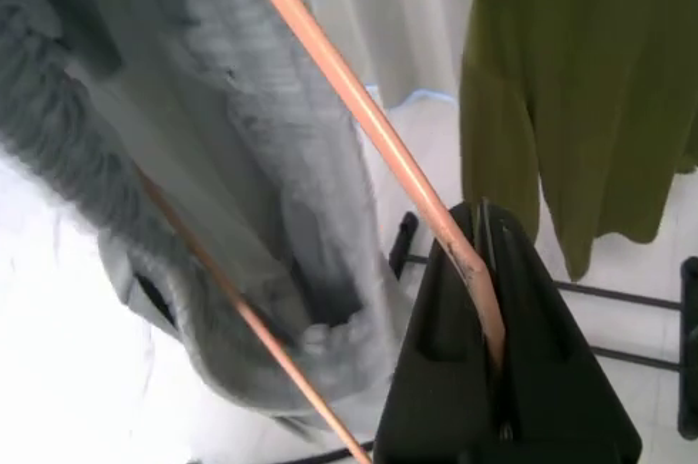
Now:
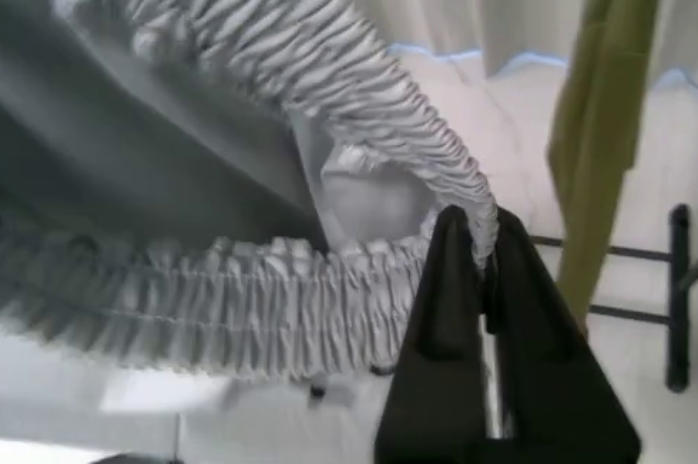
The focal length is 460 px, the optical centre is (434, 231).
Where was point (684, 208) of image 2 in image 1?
[695, 261]
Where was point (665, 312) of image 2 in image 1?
[677, 360]
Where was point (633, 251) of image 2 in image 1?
[646, 299]
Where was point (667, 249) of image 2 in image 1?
[679, 299]
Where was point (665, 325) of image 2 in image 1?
[677, 372]
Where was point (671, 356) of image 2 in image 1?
[683, 403]
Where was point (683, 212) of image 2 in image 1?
[694, 265]
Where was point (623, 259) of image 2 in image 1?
[635, 306]
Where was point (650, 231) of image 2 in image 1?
[663, 281]
